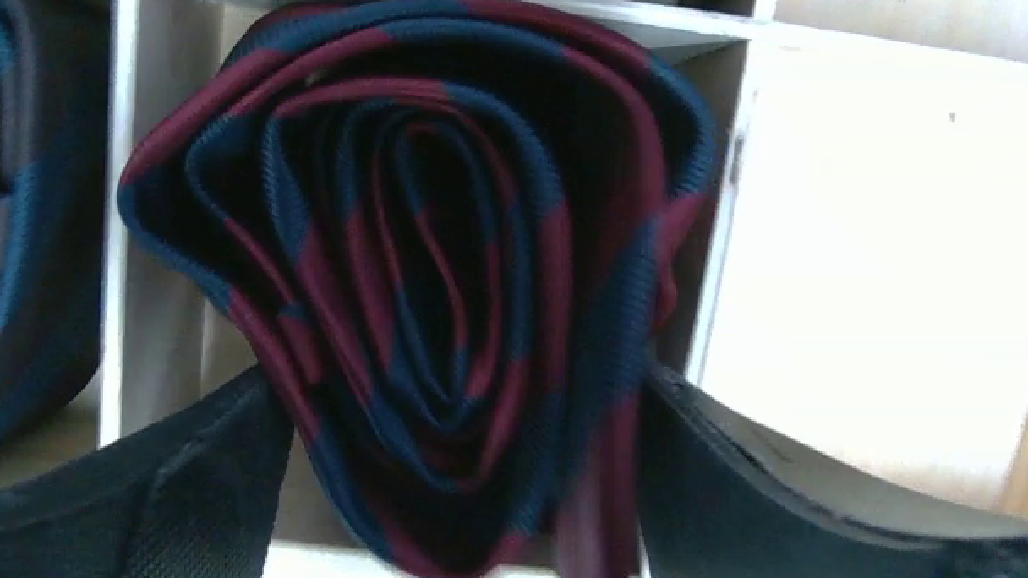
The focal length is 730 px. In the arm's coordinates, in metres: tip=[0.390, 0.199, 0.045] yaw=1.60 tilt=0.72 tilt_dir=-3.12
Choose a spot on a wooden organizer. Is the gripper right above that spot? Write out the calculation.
Wooden organizer: pixel (920, 330)
Spot straight below the gripper: (457, 370)
Gap right in the image ≈ 0.118 m
Gap up in the image ≈ -0.001 m
Image right, in the arm's axes = (cos(yaw), sin(yaw)) = (cos(1.60), sin(1.60)) = (-0.029, 1.000)
Image up, in the arm's axes = (-sin(yaw), cos(yaw)) = (-1.000, -0.029)
Move = gap right * image right + gap up * image up = 0.118 * (-0.029, 1.000) + (-0.001) * (-1.000, -0.029) = (-0.002, 0.118) m
New position = tip + move = (0.390, 0.199) + (-0.002, 0.118) = (0.388, 0.317) m
Length of the move = sqrt((-0.002)^2 + 0.118^2) = 0.118 m
Lined up (within 0.02 m)? 0.118 >= 0.02, so no
